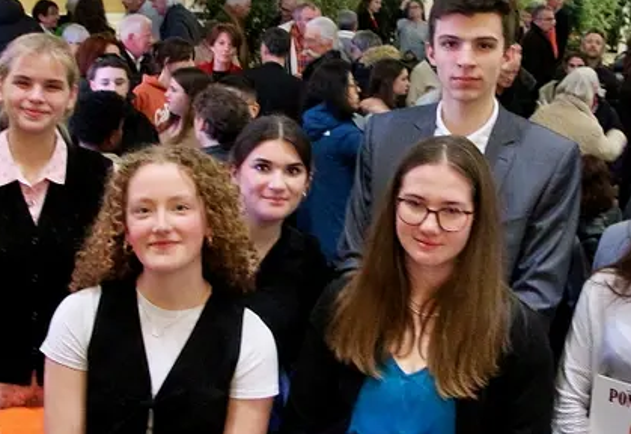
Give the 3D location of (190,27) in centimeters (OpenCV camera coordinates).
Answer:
(-113, -171, 1110)

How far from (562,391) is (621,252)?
0.82 metres

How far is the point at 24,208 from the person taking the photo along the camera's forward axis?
297 cm

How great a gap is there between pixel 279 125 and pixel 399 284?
1014 mm

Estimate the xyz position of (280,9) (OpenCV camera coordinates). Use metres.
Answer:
(-0.40, -2.38, 14.14)

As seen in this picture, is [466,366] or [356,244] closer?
[466,366]

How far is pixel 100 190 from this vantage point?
309 cm

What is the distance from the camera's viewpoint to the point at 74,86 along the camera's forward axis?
312cm

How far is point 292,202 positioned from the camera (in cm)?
337

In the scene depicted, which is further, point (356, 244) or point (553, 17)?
point (553, 17)

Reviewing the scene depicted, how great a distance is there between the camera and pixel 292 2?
529 inches

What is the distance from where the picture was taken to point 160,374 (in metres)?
2.57

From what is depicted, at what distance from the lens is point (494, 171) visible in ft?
9.99

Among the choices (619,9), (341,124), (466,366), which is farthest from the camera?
(619,9)

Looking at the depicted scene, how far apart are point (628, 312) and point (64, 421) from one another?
1415 mm

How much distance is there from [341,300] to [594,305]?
807mm

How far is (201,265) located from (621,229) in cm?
180

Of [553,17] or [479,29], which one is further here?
[553,17]

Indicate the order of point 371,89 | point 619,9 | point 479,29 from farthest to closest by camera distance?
point 619,9
point 371,89
point 479,29

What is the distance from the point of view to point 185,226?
8.48 ft

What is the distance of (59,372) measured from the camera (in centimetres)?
257

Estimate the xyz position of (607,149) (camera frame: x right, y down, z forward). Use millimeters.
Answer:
(1557, -357, 6537)

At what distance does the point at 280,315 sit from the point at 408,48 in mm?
10288
